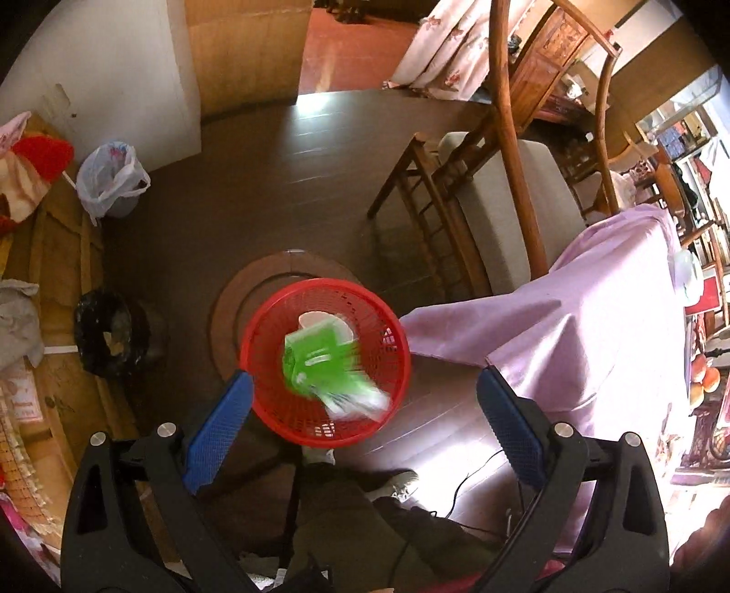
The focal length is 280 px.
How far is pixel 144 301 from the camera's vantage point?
2.442ft

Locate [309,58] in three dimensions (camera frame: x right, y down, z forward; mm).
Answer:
(-394, -1635, 1427)

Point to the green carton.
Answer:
(324,361)

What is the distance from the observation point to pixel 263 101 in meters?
1.131

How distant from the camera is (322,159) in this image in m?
1.071

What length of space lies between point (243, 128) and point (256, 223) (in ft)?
1.693

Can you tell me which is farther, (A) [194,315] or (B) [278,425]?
(A) [194,315]

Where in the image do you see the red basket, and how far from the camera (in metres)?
(269, 397), 0.344 metres

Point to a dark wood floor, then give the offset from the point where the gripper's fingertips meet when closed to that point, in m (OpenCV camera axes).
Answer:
(283, 183), offset (-0.316, -0.458, 0.865)

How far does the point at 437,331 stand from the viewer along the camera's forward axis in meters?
0.366

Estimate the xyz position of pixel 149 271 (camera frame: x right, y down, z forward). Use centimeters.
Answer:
(-76.4, -7.5, 77.7)

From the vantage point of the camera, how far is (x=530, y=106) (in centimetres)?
55.8

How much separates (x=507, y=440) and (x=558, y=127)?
258.8 cm

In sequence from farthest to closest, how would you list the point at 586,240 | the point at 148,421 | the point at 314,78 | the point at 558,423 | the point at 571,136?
the point at 571,136 > the point at 314,78 > the point at 148,421 > the point at 586,240 > the point at 558,423

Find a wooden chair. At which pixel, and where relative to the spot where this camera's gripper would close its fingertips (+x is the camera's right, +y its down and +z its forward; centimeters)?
(497, 192), offset (30.4, -26.6, 43.5)

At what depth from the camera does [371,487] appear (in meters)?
0.805

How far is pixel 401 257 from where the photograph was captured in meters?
1.029

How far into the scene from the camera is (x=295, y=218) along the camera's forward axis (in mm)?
973

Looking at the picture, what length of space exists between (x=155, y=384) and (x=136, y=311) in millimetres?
306

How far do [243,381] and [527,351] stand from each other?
0.212 meters
